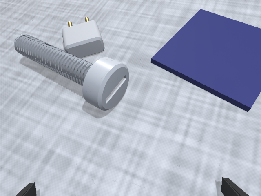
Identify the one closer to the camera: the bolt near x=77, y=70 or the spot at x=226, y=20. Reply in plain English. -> The bolt near x=77, y=70, it seems.
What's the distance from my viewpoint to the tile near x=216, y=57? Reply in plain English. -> Close to 6.8 inches.
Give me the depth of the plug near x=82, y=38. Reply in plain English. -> Roughly 7.2 inches.
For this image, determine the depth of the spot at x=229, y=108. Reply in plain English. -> About 5.9 inches.
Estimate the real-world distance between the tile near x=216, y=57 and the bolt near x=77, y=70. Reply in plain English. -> My estimate is 4.6 inches.
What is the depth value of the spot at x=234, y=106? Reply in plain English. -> Its depth is about 5.9 inches.
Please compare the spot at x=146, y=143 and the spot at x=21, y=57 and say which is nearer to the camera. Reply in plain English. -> The spot at x=146, y=143, I think.
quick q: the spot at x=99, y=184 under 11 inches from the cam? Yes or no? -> yes
